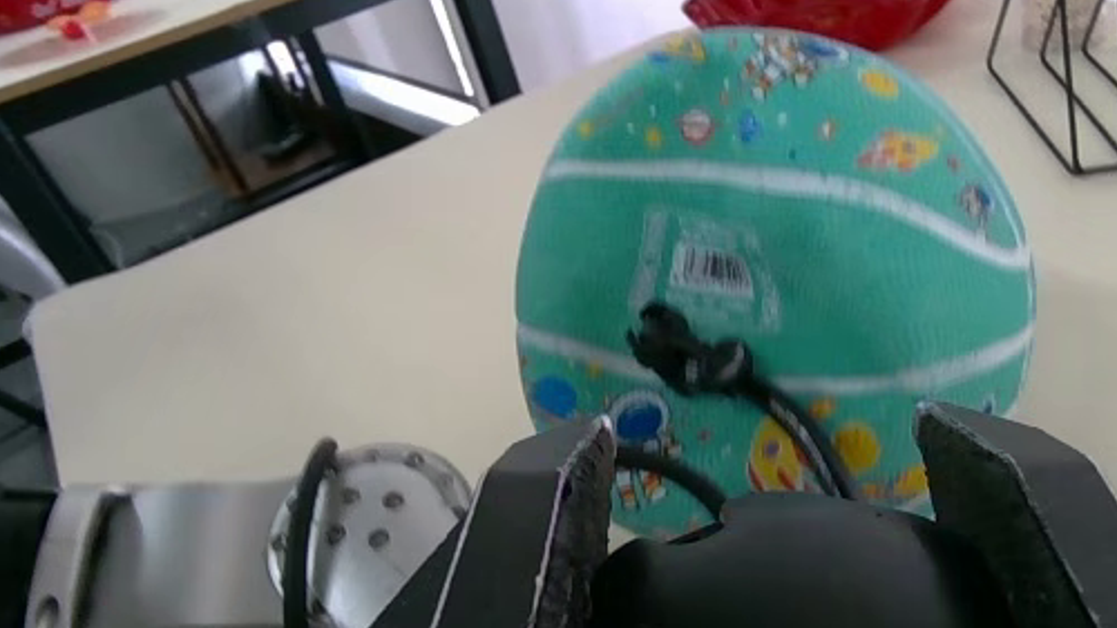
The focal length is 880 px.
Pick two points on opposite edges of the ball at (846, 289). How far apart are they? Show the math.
Physical size ≈ 15.1 cm
Edge pixels: (538, 187), (1027, 350)
Apparent size = √((1027 - 538)² + (350 - 187)²) = 515 px
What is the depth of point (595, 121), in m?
0.260
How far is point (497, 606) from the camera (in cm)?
6.3
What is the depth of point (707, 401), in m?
0.242
